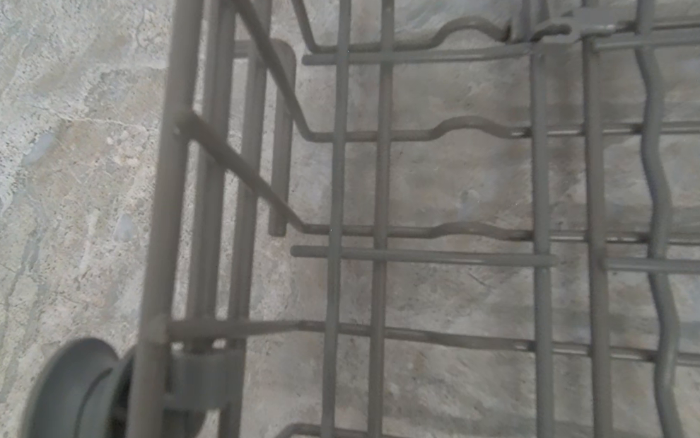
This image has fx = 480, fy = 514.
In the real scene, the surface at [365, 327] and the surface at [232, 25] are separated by 10.7cm, point to point.
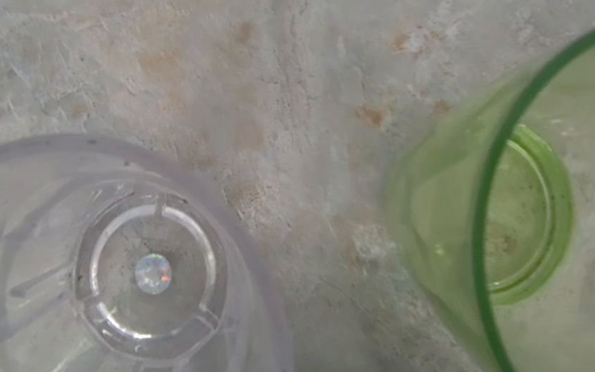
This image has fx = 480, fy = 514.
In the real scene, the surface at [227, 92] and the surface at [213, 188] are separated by 3.4cm, point to point.
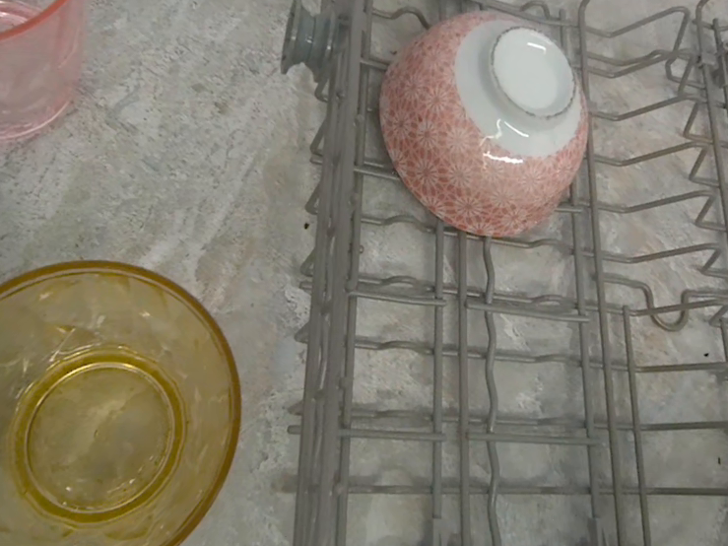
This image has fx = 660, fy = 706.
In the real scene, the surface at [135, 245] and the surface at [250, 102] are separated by 8.4cm, point to point.
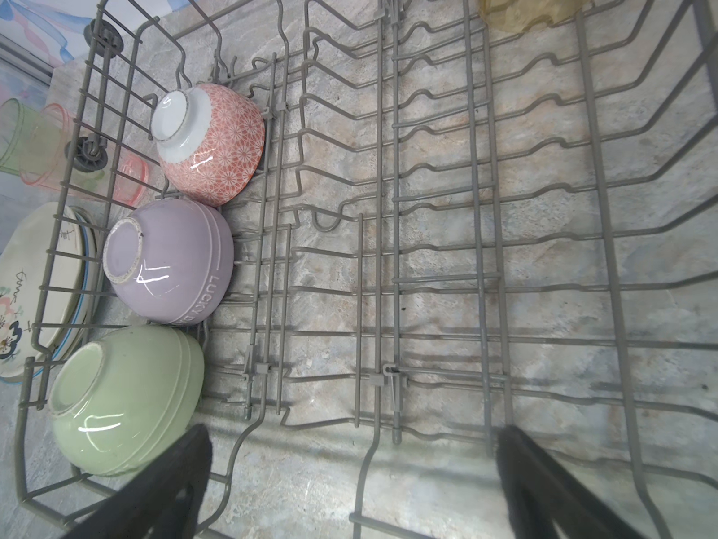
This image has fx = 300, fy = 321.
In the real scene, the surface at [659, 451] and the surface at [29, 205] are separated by 80.3cm, point to point.
